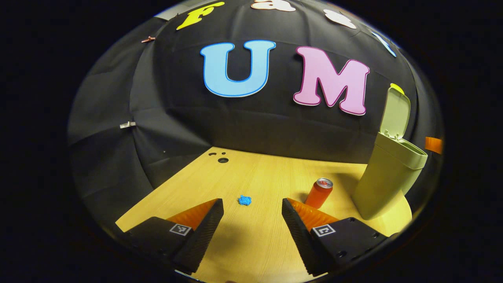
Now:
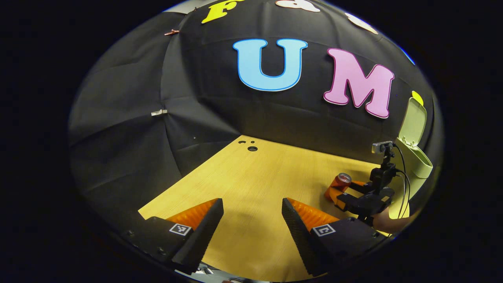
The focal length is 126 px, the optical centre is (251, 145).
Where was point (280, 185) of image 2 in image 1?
[255, 195]
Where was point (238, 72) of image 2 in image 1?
[204, 78]
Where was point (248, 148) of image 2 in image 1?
[219, 160]
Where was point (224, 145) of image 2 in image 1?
[194, 158]
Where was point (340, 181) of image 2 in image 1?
[320, 187]
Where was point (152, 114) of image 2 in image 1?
[121, 126]
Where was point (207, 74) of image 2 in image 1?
[175, 83]
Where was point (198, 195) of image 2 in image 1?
[166, 211]
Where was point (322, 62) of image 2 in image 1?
[291, 62]
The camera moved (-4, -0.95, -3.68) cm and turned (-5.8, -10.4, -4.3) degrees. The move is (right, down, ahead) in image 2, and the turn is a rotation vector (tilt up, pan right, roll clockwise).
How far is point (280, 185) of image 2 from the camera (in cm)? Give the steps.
Match in image 1: (255, 195)
Lens distortion: too large to triangulate
Estimated depth ≈ 43.9 cm
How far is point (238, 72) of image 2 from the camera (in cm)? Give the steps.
Match in image 1: (204, 78)
Lens distortion: too large to triangulate
Estimated depth ≈ 50.3 cm
